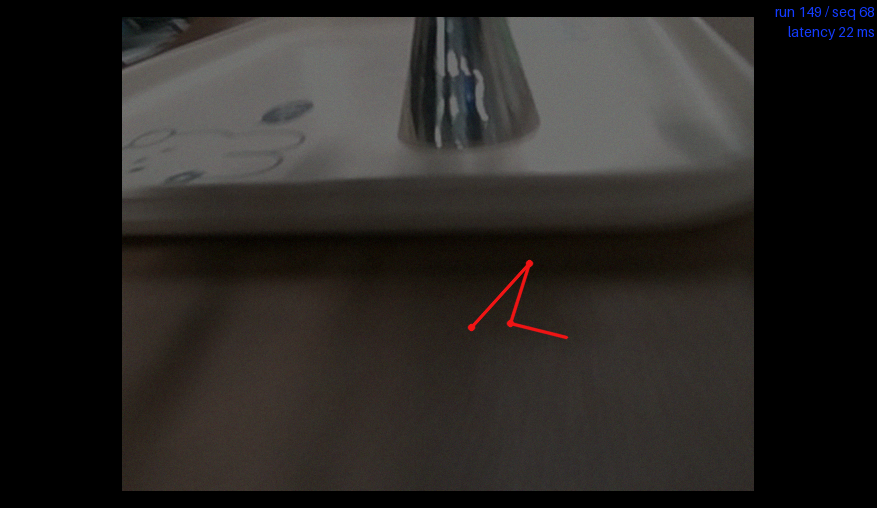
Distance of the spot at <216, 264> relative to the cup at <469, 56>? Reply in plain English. About 8.2 cm, straight-line.
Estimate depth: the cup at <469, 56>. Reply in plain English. That's 17.7 cm.
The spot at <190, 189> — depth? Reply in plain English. About 14.4 cm from the camera.
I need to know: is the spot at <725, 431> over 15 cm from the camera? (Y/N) N.
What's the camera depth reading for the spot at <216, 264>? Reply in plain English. Maybe 14.2 cm.
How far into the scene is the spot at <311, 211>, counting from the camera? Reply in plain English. Roughly 13.7 cm from the viewpoint.
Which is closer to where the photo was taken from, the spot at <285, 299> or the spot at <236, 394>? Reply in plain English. Closer: the spot at <236, 394>
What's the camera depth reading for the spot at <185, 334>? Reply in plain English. It's 11.9 cm away.
